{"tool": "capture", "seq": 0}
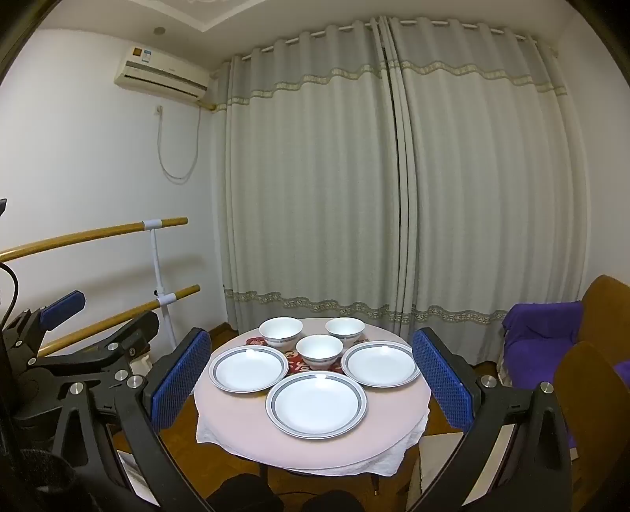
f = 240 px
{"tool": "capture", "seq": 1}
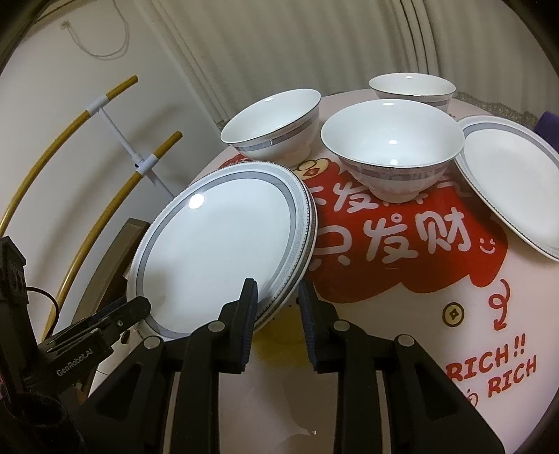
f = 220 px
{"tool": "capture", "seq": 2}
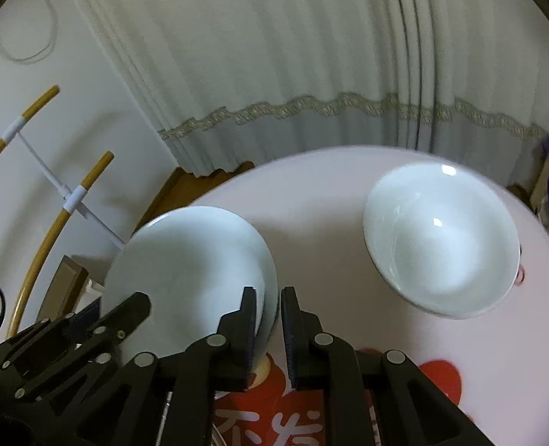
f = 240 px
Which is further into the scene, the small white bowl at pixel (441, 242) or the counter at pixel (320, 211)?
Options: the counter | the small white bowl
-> the counter
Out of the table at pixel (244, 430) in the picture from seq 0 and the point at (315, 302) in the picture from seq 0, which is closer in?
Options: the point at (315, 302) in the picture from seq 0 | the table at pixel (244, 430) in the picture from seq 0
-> the table at pixel (244, 430) in the picture from seq 0
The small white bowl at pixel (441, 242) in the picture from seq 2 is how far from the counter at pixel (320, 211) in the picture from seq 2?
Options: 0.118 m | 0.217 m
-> 0.118 m
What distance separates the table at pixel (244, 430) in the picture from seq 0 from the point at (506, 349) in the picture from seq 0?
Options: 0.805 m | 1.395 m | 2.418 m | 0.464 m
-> 1.395 m
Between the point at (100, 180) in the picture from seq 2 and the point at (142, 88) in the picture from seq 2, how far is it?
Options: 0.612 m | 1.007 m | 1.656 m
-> 0.612 m
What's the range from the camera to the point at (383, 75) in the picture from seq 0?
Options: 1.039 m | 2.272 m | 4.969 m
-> 1.039 m
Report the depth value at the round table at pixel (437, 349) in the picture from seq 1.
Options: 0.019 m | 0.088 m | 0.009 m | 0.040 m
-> 0.088 m
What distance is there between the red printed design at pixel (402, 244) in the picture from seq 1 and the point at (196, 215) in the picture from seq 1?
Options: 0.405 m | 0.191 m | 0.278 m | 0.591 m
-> 0.191 m
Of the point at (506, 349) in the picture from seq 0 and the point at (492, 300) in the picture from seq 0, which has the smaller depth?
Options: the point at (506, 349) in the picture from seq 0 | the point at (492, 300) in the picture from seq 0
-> the point at (506, 349) in the picture from seq 0
